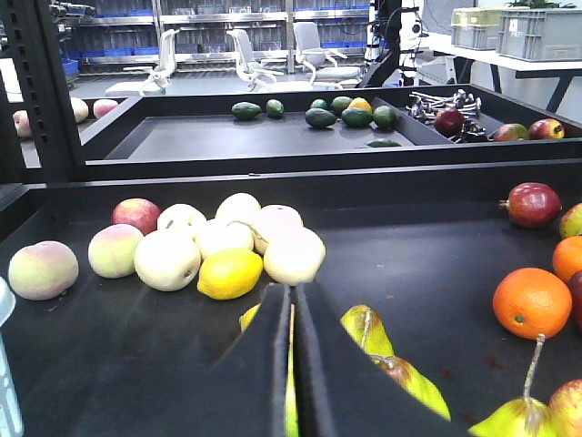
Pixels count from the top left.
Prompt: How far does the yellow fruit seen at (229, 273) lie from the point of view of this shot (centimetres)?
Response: 57.4 centimetres.

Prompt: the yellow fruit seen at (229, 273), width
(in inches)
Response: 3.1 inches.

